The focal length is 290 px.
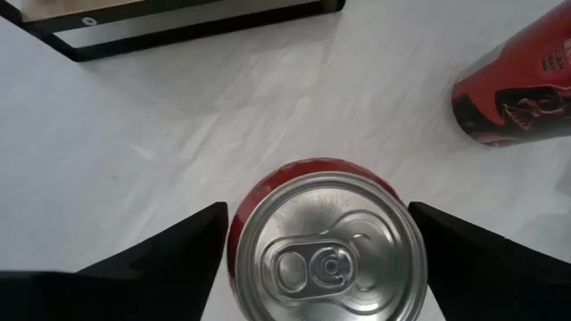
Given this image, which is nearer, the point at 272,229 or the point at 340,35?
the point at 272,229

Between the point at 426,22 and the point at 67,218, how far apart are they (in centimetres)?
29.7

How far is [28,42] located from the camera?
0.21 meters

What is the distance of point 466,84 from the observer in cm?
18.9

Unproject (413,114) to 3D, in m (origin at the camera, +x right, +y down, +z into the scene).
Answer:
(0.092, -0.036, 0.210)

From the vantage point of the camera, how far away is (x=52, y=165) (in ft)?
0.66

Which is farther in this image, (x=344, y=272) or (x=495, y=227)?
(x=495, y=227)

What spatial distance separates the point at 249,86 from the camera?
20.9 centimetres

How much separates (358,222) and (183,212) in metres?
0.15

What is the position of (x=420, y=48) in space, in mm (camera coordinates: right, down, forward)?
(99, -86, 215)

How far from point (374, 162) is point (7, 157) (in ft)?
0.85

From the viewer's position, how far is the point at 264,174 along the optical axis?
0.668 ft

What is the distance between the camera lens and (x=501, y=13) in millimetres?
219

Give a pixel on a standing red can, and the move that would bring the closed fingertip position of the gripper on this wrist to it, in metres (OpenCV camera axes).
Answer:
(326, 245), offset (0.000, 0.003, -0.033)

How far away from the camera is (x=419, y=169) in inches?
8.13

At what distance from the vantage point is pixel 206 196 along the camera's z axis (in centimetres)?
20.2

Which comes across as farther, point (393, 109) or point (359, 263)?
point (393, 109)

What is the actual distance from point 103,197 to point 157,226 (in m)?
0.04
